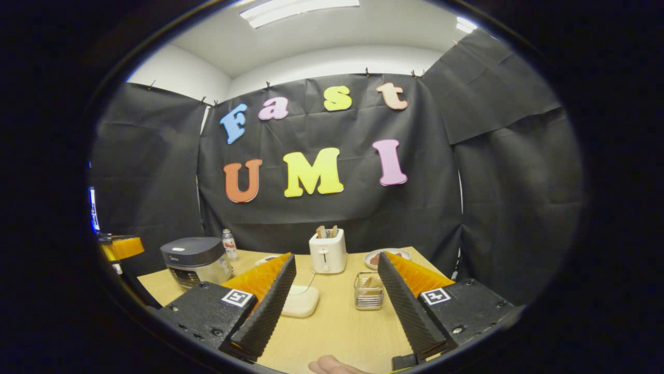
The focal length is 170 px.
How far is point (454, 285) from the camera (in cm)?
6.5
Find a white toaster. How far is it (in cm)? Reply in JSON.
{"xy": [328, 248], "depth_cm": 58.7}
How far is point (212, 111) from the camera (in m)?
1.08
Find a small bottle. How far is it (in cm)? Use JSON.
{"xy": [226, 238], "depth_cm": 68.9}
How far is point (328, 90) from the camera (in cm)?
107.0
